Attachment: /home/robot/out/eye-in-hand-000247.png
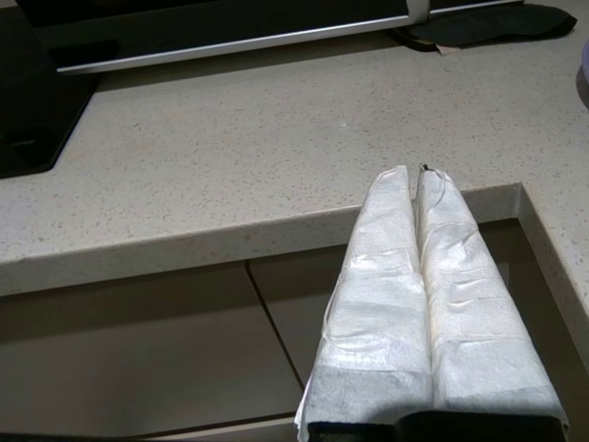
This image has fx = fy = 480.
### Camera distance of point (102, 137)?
roughly 47.9 cm

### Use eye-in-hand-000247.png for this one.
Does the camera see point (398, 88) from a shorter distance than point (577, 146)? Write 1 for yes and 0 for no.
0

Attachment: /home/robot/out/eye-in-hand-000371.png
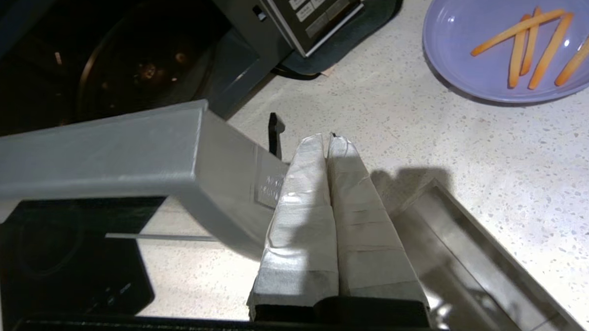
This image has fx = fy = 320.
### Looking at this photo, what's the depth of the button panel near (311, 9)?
roughly 36.9 cm

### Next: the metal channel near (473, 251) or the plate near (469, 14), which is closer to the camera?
the metal channel

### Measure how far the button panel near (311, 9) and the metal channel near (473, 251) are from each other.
roughly 31.6 cm

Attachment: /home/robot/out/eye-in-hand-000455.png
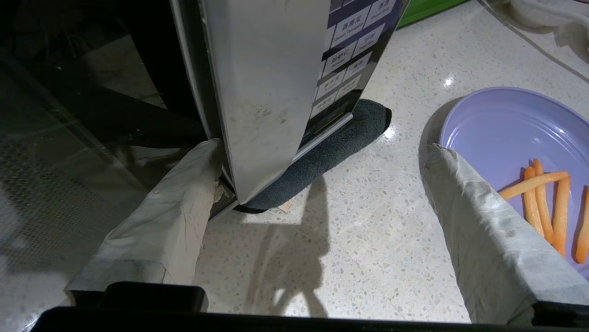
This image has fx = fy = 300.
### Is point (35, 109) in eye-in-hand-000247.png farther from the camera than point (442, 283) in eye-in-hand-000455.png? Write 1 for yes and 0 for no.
1

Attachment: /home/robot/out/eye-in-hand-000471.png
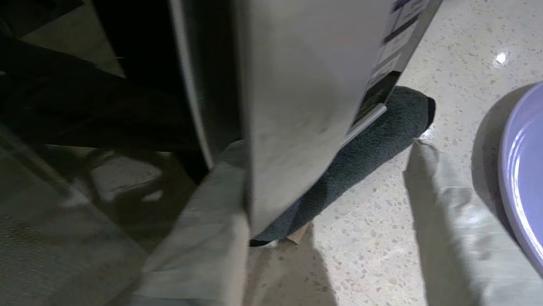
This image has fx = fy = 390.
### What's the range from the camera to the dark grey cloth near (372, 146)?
roughly 23.9 cm

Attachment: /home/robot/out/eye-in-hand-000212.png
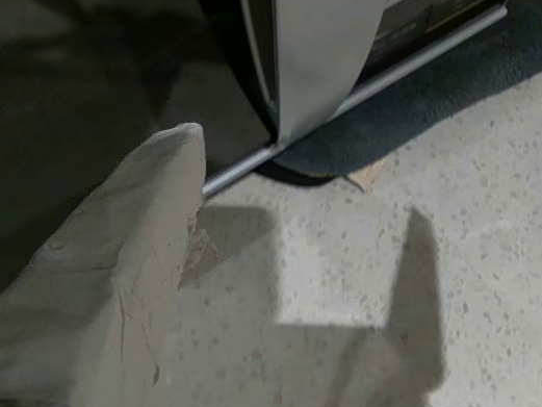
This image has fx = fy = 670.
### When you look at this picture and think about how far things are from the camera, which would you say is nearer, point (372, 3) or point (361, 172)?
point (372, 3)

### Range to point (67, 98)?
roughly 17.2 cm

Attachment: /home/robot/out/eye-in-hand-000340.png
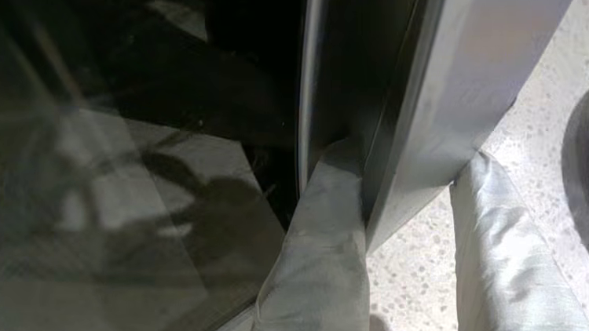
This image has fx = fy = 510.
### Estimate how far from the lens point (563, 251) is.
roughly 23.8 cm

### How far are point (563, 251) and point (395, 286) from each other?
roughly 9.0 cm

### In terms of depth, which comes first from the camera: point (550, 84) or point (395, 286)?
point (395, 286)

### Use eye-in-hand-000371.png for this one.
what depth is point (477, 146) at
roughly 33.7 cm

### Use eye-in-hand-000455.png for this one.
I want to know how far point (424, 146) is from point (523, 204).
roughly 10.5 cm

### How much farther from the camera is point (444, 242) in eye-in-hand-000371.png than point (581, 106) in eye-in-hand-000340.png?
4.9 cm

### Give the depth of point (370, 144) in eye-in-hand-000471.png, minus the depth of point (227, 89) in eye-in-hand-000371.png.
-19.7 cm

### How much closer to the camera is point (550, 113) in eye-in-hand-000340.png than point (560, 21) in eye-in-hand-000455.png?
8.4 cm

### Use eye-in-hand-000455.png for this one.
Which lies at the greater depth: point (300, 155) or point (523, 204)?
point (523, 204)

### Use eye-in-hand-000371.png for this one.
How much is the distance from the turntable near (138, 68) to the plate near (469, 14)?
roughly 48.3 cm

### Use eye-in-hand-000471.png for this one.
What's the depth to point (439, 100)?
roughly 28.4 cm

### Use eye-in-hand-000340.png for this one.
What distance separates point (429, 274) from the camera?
roughly 22.9 cm

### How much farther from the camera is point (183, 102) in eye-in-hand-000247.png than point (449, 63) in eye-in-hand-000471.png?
19.6 cm

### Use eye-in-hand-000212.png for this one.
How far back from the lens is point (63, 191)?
roughly 20.4 cm

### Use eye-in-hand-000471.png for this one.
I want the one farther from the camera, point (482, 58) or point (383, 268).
point (482, 58)

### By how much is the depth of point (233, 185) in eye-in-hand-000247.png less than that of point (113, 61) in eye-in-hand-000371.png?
14.8 cm

